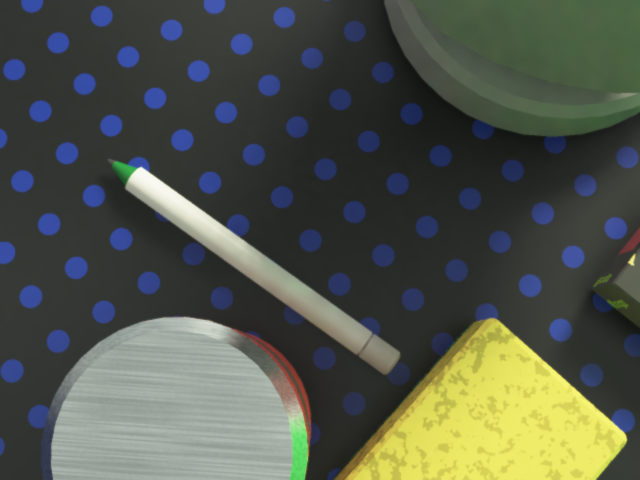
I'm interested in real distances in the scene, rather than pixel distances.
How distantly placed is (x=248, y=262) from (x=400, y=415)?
0.277 feet

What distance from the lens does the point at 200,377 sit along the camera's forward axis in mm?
239

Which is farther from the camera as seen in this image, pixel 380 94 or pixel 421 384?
pixel 380 94

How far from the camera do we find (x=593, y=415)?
1.014 feet

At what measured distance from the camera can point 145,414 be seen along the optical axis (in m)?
0.238

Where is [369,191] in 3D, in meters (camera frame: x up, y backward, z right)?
(0.020, -0.358, 0.020)

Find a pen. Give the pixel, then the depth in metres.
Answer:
(258,267), 0.343 metres

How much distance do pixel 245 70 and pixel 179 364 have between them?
16.4cm

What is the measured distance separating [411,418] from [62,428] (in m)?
0.126

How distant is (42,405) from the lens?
346 millimetres

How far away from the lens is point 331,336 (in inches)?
13.53

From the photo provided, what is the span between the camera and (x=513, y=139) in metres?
0.361

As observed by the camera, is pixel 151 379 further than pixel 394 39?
No

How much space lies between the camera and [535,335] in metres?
0.350

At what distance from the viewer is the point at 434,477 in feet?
1.004

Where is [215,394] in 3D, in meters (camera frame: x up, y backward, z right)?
(-0.043, -0.239, -0.029)

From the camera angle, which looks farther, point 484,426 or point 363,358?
point 363,358

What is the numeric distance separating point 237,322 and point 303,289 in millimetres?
31
